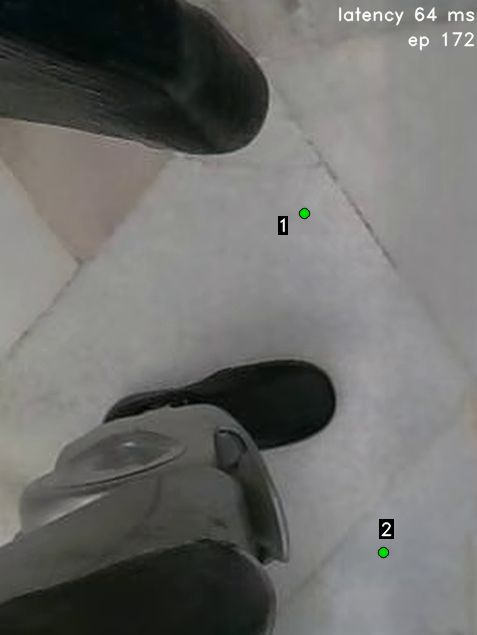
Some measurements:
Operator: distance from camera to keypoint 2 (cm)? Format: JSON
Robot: {"value_cm": 60}
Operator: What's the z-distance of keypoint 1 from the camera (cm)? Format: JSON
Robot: {"value_cm": 61}
